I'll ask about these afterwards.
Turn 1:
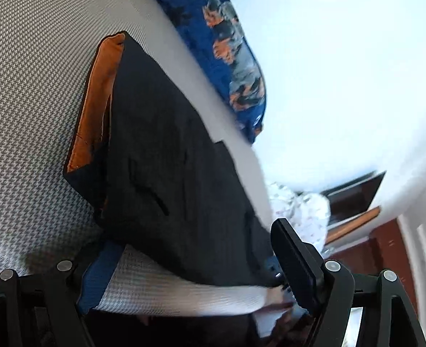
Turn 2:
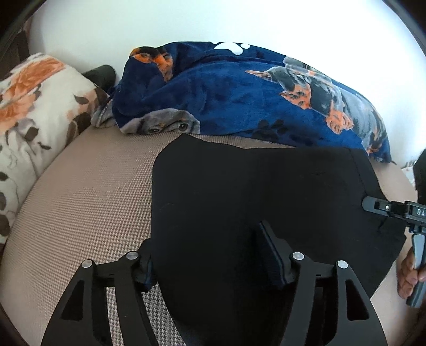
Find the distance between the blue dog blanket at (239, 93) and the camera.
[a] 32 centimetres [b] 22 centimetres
[b] 22 centimetres
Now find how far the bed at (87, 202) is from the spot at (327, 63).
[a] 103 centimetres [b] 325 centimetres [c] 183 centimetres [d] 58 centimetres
[d] 58 centimetres
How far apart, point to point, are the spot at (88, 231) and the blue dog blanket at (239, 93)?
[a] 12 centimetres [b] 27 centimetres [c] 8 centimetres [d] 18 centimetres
[b] 27 centimetres
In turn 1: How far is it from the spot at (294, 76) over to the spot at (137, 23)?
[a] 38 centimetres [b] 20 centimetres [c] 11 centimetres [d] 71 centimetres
[d] 71 centimetres
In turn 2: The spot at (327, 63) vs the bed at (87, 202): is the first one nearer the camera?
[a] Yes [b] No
[b] No
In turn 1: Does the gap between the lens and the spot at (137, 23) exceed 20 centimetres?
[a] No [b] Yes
[b] Yes
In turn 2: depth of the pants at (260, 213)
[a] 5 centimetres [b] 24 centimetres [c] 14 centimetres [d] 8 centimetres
[c] 14 centimetres
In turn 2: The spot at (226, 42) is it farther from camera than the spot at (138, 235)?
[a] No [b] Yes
[b] Yes
